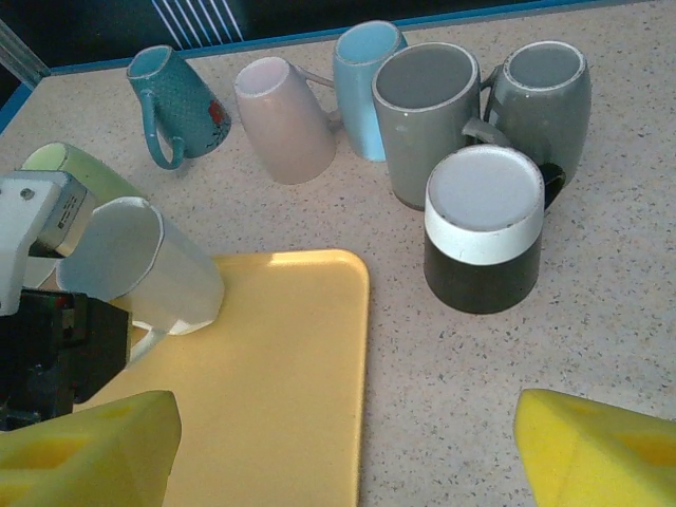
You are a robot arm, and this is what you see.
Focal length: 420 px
Which direction, as seen by the camera, would carry the white mug at (132, 261) away from the pale pink mug at (285, 121) rather than toward it: right or left?

left

If the picture were rotated 270 degrees clockwise, would the white mug at (132, 261) appear above or below the pale pink mug at (285, 121)?

below

